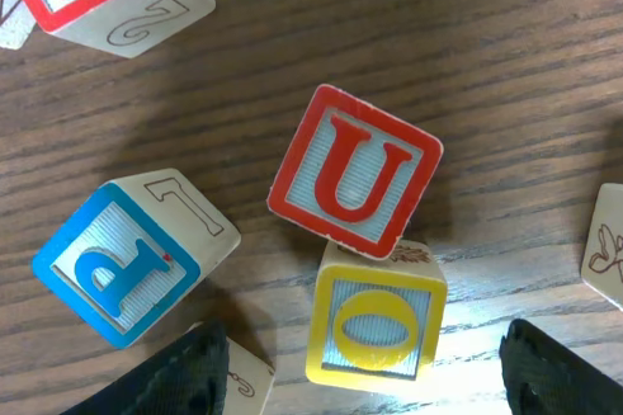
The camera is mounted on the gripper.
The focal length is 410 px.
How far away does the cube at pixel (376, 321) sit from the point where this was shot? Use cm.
9.4cm
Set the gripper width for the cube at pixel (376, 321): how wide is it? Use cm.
2.9cm
